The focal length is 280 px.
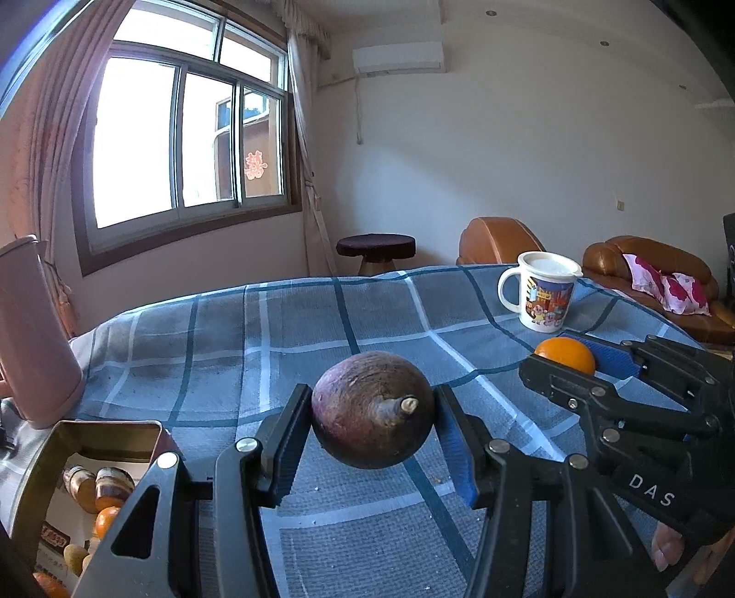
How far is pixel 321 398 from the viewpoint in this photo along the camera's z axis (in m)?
0.102

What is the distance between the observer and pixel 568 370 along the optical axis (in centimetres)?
10.5

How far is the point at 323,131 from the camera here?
2215 mm

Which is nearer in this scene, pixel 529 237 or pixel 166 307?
pixel 166 307

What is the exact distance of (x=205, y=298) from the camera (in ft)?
1.153

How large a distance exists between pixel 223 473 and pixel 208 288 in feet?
5.111

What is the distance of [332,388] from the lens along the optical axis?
10.1 centimetres

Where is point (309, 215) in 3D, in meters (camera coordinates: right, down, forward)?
(-0.528, -0.884, 2.313)

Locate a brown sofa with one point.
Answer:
[664,257]

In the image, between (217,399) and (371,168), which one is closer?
(217,399)

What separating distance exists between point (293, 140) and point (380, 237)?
1133mm

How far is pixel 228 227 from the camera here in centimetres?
146.6

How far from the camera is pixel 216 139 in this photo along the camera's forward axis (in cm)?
130.7

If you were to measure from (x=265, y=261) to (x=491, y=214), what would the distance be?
6.197 feet

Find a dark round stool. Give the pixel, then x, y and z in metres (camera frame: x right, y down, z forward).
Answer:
(375, 246), at (0.043, -0.511, 2.013)

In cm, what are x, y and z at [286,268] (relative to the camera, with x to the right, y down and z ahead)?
(-66.5, -38.4, 216.0)

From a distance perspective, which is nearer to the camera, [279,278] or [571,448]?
[571,448]

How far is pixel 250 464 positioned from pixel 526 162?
2.672 meters

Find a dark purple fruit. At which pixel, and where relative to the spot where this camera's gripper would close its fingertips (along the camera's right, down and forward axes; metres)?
[373, 410], offset (0.001, -0.004, -0.039)

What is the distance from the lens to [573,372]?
0.103m
